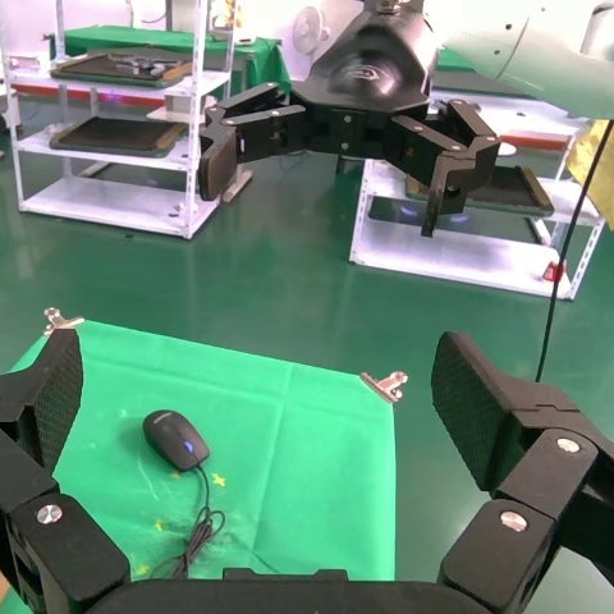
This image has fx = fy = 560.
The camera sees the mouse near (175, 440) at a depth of 74.8 centimeters.
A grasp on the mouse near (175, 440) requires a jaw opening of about 5.8 centimeters.
